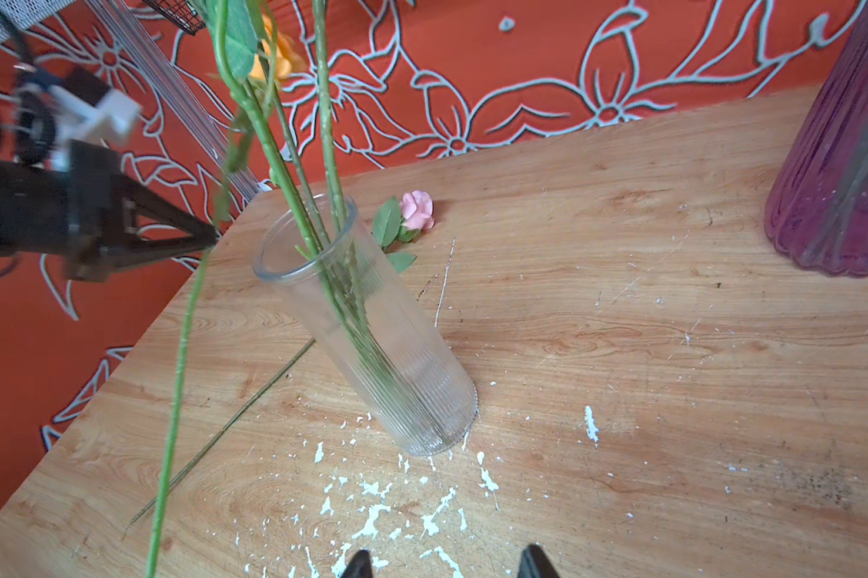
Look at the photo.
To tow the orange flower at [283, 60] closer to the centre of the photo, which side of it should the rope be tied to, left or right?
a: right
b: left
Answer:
a
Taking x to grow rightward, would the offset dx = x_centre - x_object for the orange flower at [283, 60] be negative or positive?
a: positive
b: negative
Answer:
a
